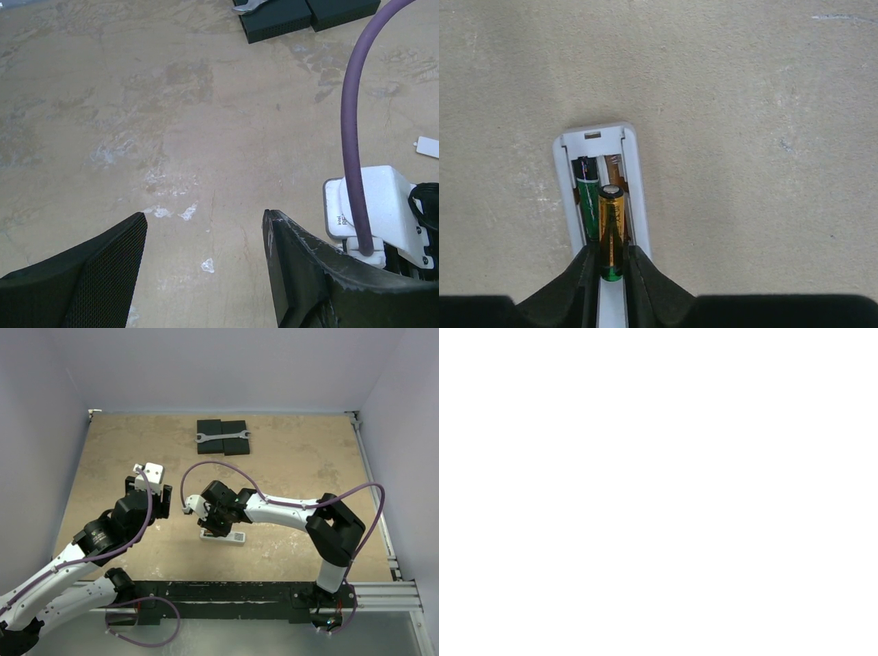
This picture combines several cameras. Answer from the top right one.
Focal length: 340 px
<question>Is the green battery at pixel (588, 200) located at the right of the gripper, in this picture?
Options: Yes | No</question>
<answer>No</answer>
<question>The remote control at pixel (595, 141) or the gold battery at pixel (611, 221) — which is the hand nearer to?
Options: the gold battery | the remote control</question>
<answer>the gold battery</answer>
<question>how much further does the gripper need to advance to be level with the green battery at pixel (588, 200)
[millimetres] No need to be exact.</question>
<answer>15 millimeters</answer>
